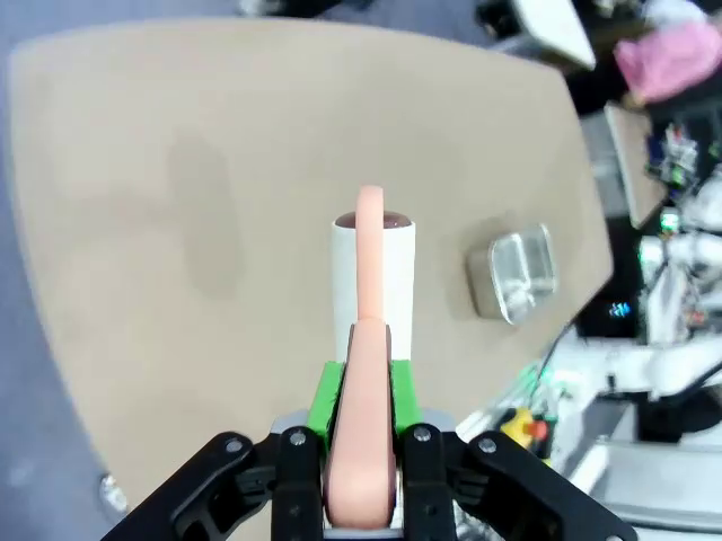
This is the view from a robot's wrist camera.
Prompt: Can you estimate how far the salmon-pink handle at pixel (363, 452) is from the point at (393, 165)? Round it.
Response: 18 inches.

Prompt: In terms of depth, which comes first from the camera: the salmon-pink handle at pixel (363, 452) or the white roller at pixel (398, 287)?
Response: The salmon-pink handle.

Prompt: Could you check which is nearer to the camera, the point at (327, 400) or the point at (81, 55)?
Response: The point at (327, 400).

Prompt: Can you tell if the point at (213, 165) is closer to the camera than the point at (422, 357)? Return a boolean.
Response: True

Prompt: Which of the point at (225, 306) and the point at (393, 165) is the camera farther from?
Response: The point at (393, 165).

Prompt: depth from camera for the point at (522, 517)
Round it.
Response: 3 inches.

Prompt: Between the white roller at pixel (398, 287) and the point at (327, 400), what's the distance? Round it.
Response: 3 inches.

